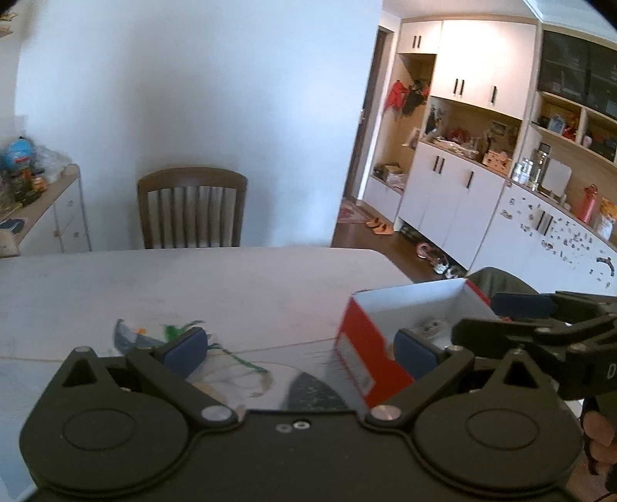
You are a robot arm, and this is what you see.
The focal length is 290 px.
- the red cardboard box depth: 36.8 cm
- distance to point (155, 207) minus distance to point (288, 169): -24.5 cm
